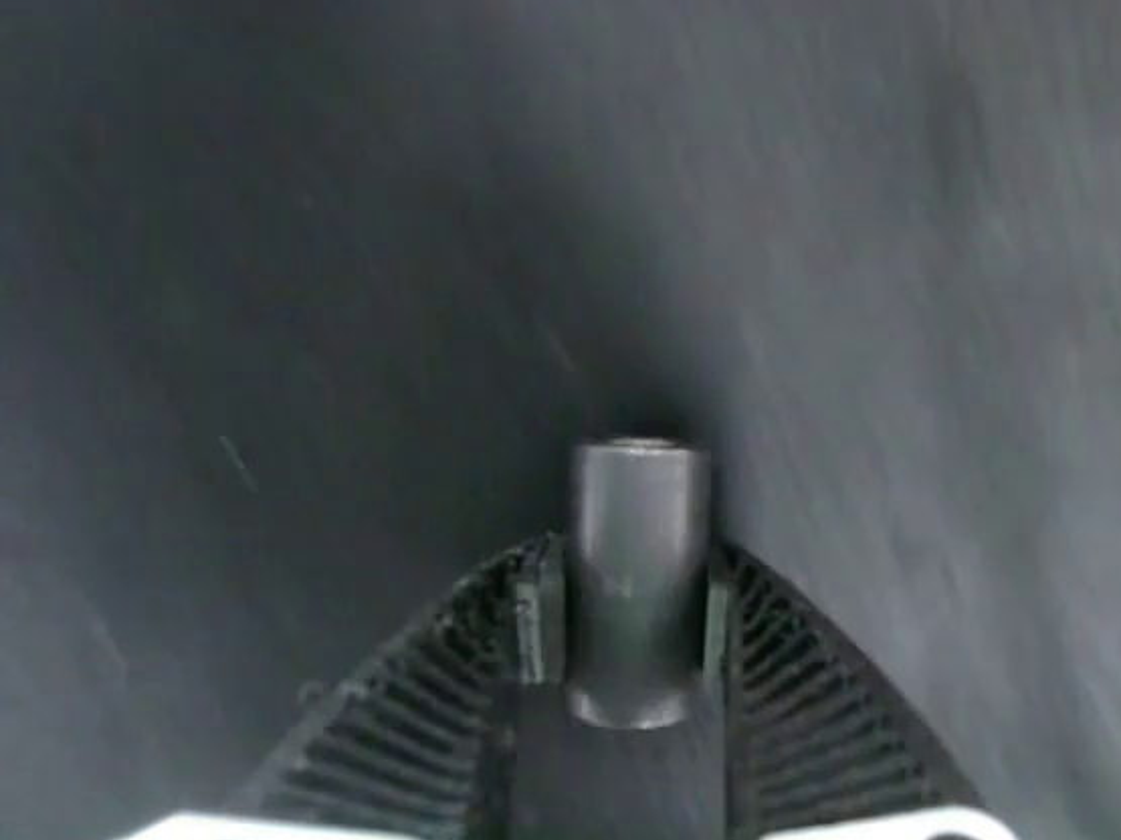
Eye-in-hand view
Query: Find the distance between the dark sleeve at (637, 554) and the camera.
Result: 12.2 centimeters
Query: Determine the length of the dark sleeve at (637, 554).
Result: 4.1 centimeters
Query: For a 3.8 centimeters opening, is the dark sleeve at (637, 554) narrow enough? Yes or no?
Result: Yes
